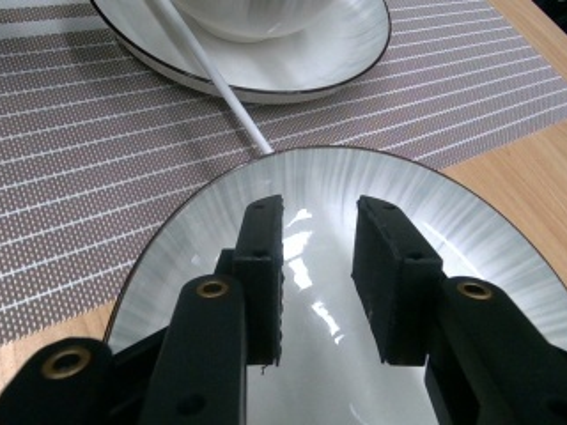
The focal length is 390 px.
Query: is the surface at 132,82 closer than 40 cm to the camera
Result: Yes
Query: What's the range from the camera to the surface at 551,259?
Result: The camera is 22.4 cm from the surface at 551,259.
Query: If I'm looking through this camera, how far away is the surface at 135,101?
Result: I'd say 19.7 cm.
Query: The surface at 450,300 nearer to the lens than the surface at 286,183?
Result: Yes
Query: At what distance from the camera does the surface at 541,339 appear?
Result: Close to 5.8 cm.
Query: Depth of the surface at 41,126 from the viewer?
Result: Roughly 17.7 cm from the viewpoint.
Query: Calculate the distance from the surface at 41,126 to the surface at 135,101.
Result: Roughly 4.5 cm.
